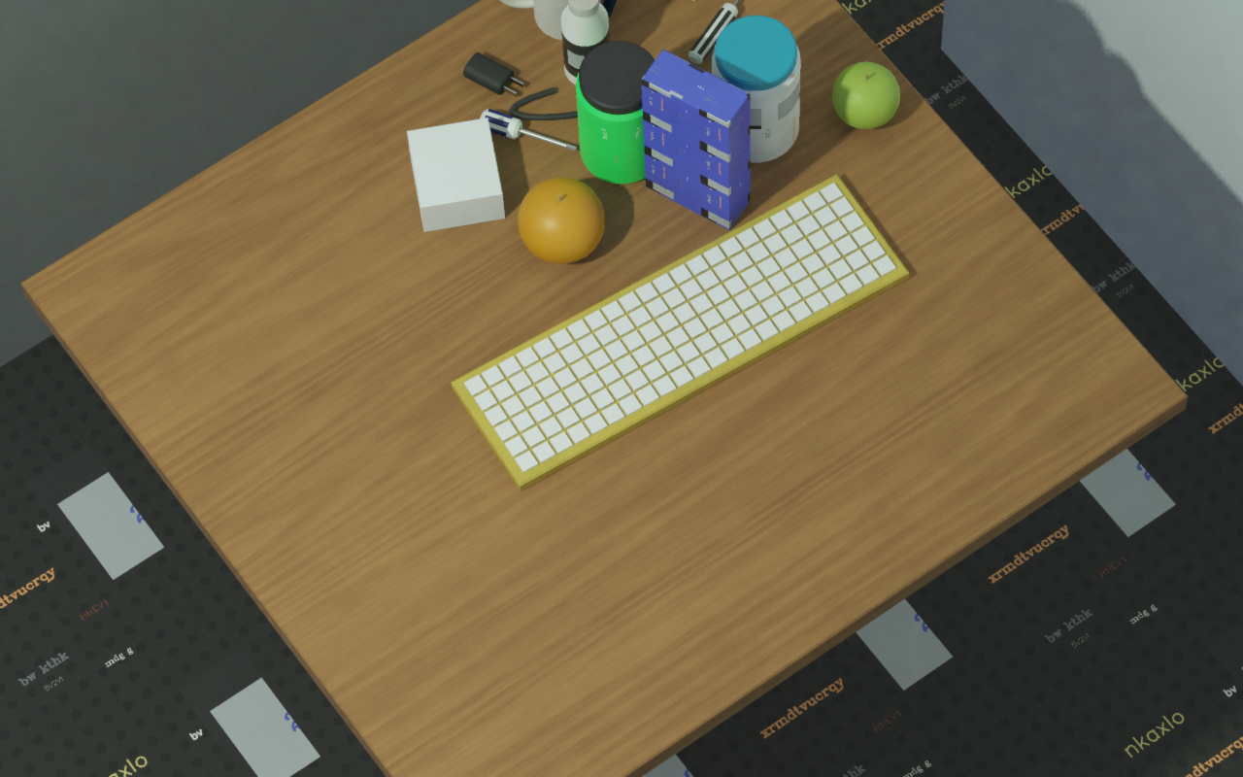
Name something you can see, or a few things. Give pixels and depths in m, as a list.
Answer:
- keyboard (679, 331): 4.203 m
- jar (613, 111): 4.179 m

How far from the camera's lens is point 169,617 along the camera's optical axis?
486.8 centimetres

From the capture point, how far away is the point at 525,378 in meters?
4.184

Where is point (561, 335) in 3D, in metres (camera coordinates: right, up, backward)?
(-0.057, 0.050, -4.204)

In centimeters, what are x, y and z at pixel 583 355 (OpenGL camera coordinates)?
(-3.6, 3.1, -419.4)

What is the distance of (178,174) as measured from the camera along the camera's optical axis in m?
4.939

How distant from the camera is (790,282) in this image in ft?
13.872

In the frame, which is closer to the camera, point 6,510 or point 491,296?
point 491,296

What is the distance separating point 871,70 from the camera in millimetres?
4283

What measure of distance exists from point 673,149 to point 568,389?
0.823 ft

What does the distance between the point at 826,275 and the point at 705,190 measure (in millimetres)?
142

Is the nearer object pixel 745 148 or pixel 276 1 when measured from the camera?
pixel 745 148

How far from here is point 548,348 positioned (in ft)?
13.774

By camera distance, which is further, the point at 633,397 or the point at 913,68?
the point at 913,68

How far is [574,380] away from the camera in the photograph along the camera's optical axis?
4.182m

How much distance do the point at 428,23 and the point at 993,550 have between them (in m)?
0.881

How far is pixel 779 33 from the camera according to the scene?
4202mm

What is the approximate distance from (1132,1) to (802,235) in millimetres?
596
